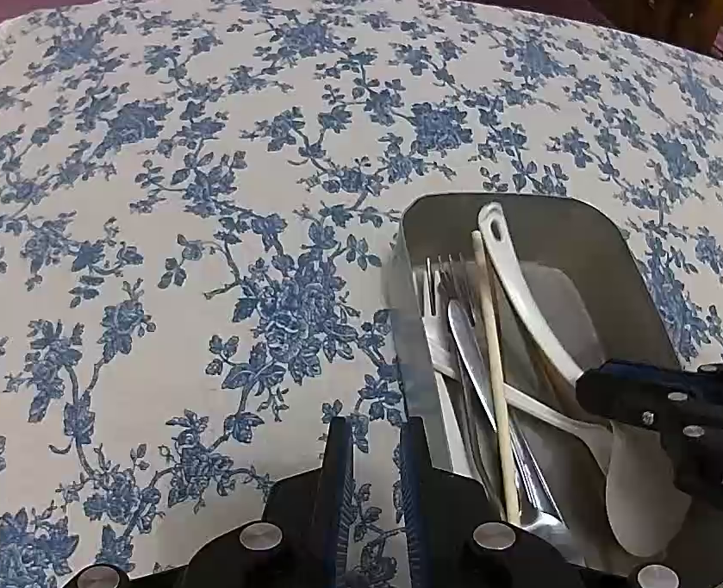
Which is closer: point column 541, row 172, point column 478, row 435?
point column 478, row 435
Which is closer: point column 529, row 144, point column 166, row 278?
point column 166, row 278
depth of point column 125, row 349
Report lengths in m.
0.25 m
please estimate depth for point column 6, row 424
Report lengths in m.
0.22 m
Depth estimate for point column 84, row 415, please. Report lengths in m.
0.23 m
